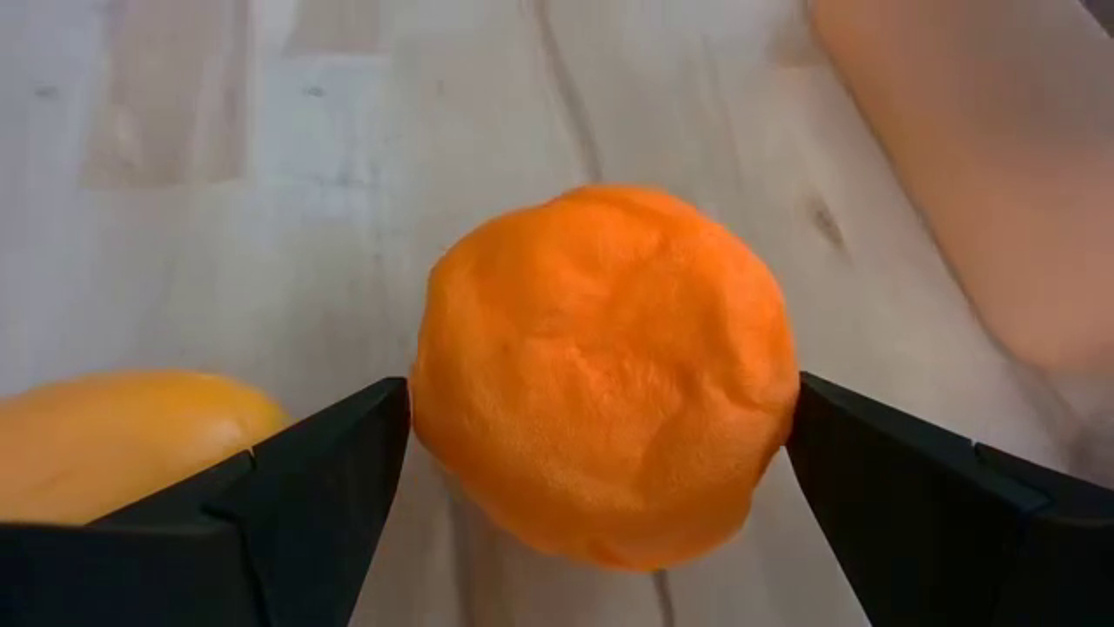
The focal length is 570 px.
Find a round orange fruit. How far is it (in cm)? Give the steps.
Location: (606, 373)
Edges: (419, 340), (792, 409)
Size in pixels = √((792 − 419)² + (409 − 340)²) = 379 px
Real size ≈ 6.1 cm
Distance = focal length × real size / size in pixels = 570 × 6.1 / 379 = 9.2 cm
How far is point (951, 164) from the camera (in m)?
0.17
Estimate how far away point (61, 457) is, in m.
0.09
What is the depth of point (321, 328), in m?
0.14
